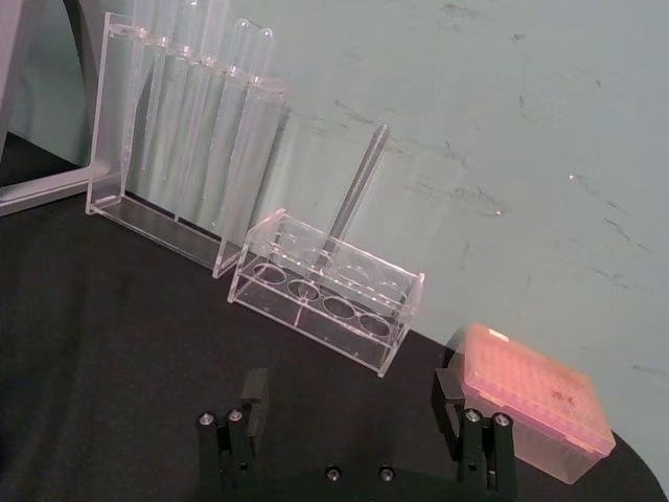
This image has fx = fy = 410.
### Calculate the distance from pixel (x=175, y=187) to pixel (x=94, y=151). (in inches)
I get 3.6 inches.

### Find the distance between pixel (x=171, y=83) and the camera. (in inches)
Pixel (x=171, y=83) sits about 16.0 inches away.

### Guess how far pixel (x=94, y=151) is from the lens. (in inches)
Pixel (x=94, y=151) sits about 15.2 inches away.

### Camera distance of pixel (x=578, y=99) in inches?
Roughly 12.7 inches.

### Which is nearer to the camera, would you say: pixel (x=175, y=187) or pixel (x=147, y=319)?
Pixel (x=147, y=319) is in front.

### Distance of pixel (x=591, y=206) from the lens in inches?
Somewhere near 13.7 inches.

